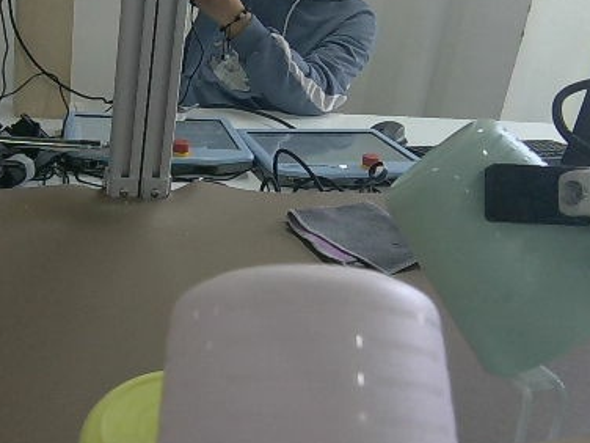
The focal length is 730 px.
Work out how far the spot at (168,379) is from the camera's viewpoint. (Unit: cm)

13.1

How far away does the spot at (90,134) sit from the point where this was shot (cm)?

116.3

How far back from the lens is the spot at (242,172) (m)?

1.177

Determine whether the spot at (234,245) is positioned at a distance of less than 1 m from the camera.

yes

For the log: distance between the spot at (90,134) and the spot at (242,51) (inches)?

16.5

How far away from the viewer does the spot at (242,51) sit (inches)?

57.1

